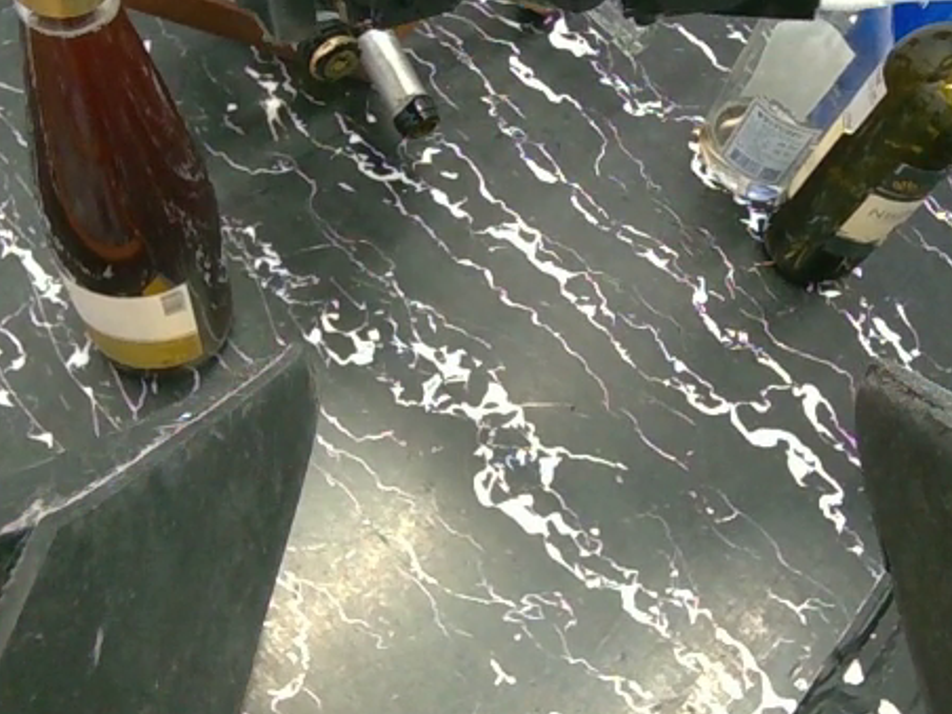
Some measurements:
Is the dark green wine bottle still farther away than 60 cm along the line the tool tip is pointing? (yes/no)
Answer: No.
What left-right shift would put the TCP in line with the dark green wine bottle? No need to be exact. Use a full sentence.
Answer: For the fingers to line up with the dark green wine bottle, the hand should shift 19 cm right.
